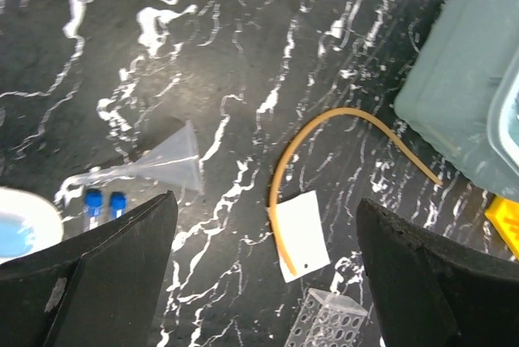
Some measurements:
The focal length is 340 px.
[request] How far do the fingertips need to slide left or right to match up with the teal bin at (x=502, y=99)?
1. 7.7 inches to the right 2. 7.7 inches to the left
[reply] 1.
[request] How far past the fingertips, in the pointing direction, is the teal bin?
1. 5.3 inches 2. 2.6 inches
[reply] 1.
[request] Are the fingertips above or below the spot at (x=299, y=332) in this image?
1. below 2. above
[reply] 2.
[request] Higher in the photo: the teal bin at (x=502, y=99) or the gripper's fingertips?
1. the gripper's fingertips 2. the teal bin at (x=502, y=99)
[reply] 2.
